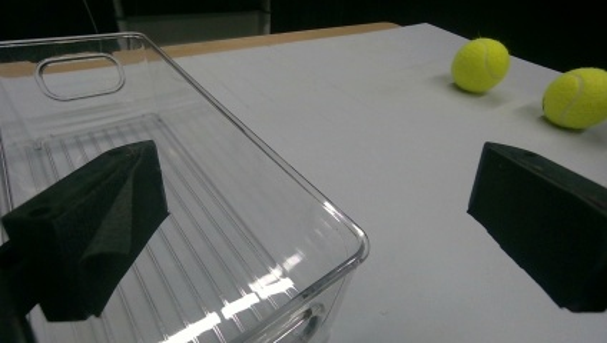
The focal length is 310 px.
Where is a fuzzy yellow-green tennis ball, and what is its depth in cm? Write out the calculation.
Location: (481, 60)
Edges: (462, 47), (497, 82)
Apparent size = sqrt((497 - 462)^2 + (82 - 47)^2) = 49 px
Real size: about 6.3 cm
Distance = focal length * real size / apparent size = 310 * 6.3 / 49 = 39.9 cm
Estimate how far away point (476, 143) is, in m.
0.319
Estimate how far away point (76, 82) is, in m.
0.327
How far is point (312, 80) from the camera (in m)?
0.393
